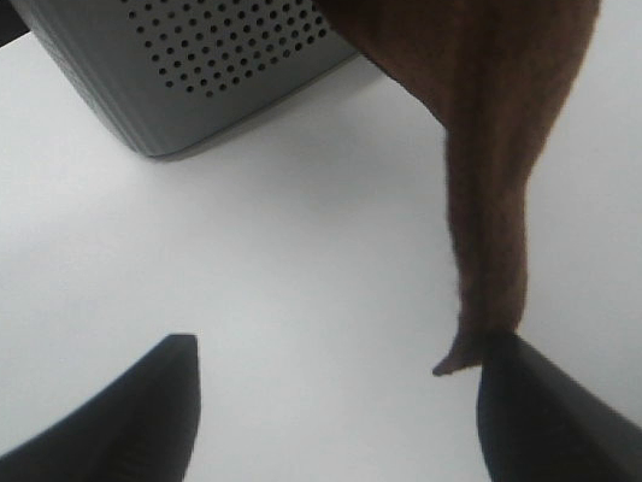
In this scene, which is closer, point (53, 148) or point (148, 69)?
point (148, 69)

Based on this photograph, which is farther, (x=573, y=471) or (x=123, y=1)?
(x=123, y=1)

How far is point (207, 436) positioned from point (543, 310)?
14.8 cm

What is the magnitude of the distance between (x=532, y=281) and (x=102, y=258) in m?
0.213

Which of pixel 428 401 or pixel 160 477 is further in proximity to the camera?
pixel 428 401

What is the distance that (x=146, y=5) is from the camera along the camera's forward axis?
0.926ft

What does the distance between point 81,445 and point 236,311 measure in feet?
0.665

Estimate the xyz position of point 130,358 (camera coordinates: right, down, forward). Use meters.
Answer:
(-0.087, 0.054, 0.284)

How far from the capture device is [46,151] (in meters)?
0.375

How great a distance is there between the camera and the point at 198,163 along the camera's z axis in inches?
13.32

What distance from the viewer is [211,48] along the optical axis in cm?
31.3

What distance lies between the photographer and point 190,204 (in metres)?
0.323

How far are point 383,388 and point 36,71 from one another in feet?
1.088

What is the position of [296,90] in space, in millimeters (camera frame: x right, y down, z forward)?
(-14, -88, 349)

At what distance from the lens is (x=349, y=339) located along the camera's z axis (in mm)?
261

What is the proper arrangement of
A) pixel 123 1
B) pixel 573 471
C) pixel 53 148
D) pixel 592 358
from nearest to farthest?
pixel 573 471
pixel 592 358
pixel 123 1
pixel 53 148

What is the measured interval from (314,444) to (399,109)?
17.7 centimetres

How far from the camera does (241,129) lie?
344mm

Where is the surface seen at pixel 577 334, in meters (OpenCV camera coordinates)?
(0.102, 0.037, 0.240)

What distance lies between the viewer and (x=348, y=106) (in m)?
0.333

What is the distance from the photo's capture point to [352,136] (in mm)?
321

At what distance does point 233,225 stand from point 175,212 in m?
0.036

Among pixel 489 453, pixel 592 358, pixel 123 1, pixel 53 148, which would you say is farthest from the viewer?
pixel 53 148
